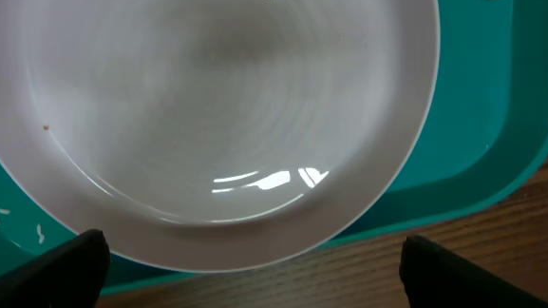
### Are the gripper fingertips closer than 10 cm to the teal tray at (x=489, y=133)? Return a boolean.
false

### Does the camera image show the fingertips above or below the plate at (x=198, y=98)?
below

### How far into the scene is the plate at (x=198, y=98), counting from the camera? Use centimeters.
14.3 cm

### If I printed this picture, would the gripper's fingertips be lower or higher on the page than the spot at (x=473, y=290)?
higher

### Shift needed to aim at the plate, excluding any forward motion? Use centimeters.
left by 2.5 cm; up by 2.6 cm

